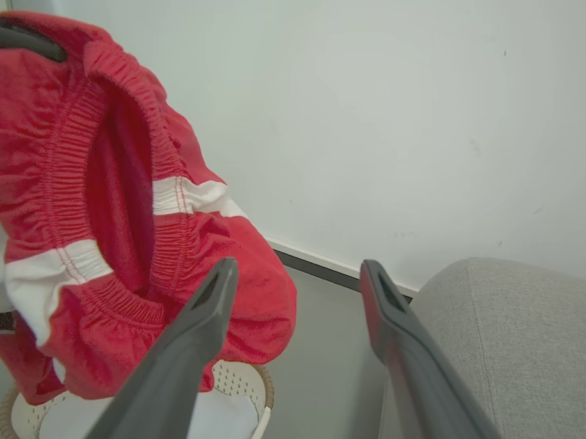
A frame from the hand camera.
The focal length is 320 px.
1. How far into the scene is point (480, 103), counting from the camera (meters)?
0.573 meters
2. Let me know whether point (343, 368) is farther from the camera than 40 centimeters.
yes
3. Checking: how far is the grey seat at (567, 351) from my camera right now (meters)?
0.271 meters
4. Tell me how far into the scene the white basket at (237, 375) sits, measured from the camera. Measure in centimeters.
46.3 centimeters
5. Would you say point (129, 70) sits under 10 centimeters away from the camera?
no
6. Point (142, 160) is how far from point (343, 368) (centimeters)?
60.4 centimeters
